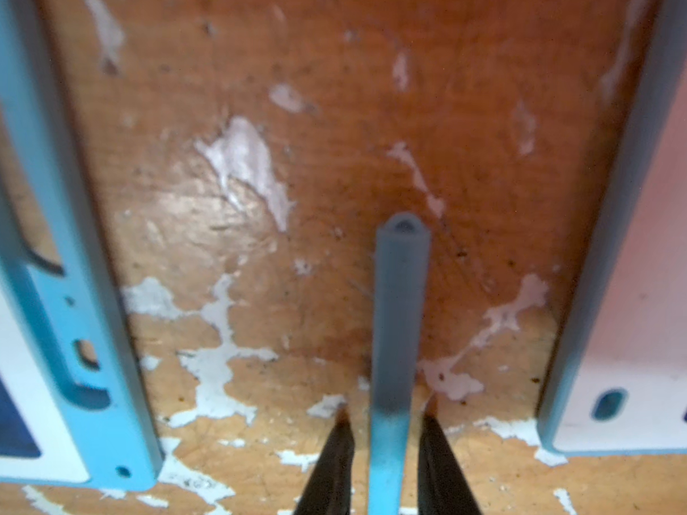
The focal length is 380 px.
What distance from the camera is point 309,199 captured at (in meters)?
0.06

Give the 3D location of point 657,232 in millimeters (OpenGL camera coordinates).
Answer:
(50, 4, -55)

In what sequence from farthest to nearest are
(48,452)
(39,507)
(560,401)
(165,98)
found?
(39,507) > (48,452) > (560,401) > (165,98)

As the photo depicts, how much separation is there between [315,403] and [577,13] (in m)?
0.09

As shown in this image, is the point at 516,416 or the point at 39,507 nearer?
the point at 516,416

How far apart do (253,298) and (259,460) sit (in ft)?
0.17

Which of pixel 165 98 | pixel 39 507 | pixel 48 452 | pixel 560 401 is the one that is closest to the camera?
pixel 165 98

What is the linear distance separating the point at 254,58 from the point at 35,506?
5.60 inches

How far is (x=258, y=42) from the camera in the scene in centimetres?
5.1

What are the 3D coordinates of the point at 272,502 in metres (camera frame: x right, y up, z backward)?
(-0.020, -0.065, -0.119)

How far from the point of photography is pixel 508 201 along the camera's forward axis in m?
0.06

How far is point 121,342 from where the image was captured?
0.271ft

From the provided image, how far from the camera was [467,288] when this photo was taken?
2.71 inches

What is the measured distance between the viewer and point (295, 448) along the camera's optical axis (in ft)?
0.34

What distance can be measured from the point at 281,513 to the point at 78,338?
0.08 m

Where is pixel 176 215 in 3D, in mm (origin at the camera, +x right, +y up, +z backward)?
(-27, 7, -67)

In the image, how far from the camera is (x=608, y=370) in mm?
72

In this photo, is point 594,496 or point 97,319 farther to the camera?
point 594,496

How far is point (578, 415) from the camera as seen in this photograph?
0.08 m

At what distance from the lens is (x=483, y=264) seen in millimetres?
66

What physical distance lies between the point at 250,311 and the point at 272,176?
1.10 inches

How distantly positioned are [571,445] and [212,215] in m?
0.09
